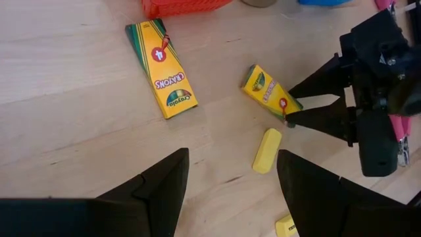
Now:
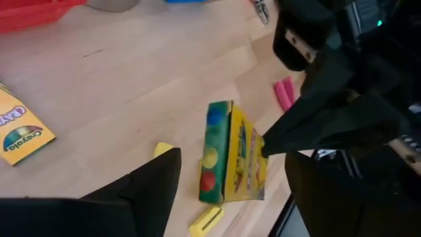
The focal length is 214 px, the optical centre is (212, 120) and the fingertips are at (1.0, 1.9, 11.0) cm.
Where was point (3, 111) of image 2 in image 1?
[172, 74]
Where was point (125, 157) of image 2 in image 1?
[241, 136]
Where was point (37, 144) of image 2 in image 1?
[185, 106]
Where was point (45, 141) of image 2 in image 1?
[190, 105]
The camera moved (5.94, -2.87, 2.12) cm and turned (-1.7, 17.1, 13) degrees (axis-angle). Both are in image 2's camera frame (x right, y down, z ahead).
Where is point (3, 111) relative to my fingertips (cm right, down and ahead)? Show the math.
Match in image 1: (172, 74)
Lens distortion: small
With the camera's turn undone = (172, 74) rotated by (1.7, -17.1, -13) degrees = (88, 81)
Shift in x = 88 − 3 = 85 px
Pixels from centre = 88 − 212 = -124 px
Depth = (focal length × move right − pixels from centre × move ahead) / shift = (214 × 5.94 − (-124) × 2.12) / 85 = (1271.16 − (-262.88)) / 85 = 1534.04 / 85 = 18.0 cm
Right of the camera ≈ -17.8 cm
Down from the camera ≈ -0.8 cm
Offset = (right, down, depth) − fingertips = (-17.8, -0.8, 18.0) − (1.0, 1.9, 11.0) = (-18.8, -2.7, 7.0) cm
Between the fingers? no
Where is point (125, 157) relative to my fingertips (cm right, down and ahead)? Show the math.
Match in image 1: (241, 136)
Lens distortion: small
With the camera's turn undone = (241, 136) rotated by (1.7, -17.1, -13) degrees = (179, 130)
Shift in x = 179 − 125 = 54 px
Pixels from centre = 179 − 212 = -33 px
Depth = (focal length × move right − pixels from centre × move ahead) / shift = (214 × 5.94 − (-33) × 2.12) / 54 = (1271.16 − (-69.96)) / 54 = 1341.12 / 54 = 24.8 cm
Right of the camera = (x − centre x) × depth / focal length = (125 − 212) × 24.8 / 214 = -10.1 cm
Down from the camera = (y − centre y) × depth / focal length = (157 − 120) × 24.8 / 214 = 4.3 cm
Offset = (right, down, depth) − fingertips = (-10.1, 4.3, 24.8) − (1.0, 1.9, 11.0) = (-11.1, 2.4, 13.8) cm
Between the fingers? no
